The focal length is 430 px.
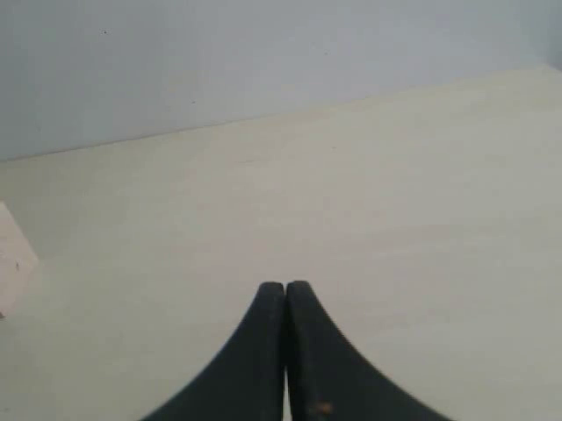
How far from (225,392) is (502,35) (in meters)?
0.728

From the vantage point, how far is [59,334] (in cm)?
36.9

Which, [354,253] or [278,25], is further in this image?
[278,25]

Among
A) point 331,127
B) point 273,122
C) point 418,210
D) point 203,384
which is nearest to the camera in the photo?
point 203,384

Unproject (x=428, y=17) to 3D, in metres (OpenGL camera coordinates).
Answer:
(0.216, 0.253, -0.632)

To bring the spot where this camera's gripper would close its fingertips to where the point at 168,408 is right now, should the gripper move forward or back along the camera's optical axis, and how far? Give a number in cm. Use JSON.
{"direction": "back", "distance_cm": 5.6}

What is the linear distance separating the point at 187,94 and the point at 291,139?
0.188m

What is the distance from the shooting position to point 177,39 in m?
0.629

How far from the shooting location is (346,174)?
0.511 meters

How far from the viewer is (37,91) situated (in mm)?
658

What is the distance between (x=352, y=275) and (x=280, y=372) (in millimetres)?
291

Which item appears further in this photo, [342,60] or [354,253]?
[342,60]

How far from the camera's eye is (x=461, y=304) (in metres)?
0.332

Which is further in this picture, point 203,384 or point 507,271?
point 507,271

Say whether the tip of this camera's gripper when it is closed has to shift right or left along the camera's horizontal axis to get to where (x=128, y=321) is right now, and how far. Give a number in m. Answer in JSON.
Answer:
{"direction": "left", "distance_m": 0.129}

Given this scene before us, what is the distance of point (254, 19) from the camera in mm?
619

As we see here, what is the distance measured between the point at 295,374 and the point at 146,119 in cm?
65.6

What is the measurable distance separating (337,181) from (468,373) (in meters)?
0.258

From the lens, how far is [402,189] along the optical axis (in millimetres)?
469

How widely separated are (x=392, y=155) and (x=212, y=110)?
0.304 metres

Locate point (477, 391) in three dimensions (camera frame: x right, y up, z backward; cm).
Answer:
(12.5, -12.5, -27.6)

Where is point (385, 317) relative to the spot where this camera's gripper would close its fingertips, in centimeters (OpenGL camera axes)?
(7.9, -6.2, -21.2)

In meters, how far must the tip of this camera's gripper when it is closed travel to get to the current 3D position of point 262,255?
0.294

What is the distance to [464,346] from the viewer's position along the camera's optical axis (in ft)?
0.992

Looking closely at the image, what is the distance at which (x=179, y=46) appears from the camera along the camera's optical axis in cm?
63.4

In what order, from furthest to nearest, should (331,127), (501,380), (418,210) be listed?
(331,127), (418,210), (501,380)

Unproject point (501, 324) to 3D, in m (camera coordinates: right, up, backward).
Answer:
(0.159, -0.095, -0.313)
